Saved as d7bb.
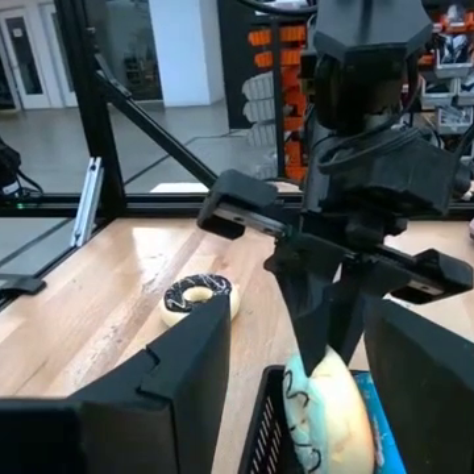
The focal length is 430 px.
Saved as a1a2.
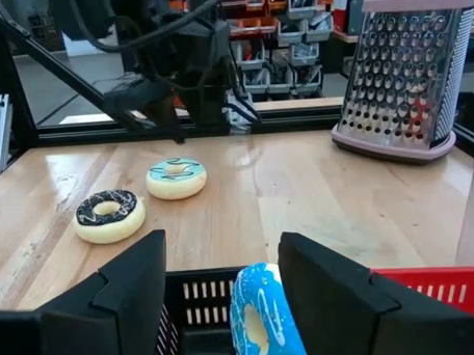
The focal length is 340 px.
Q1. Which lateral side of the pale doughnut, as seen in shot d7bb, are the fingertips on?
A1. left

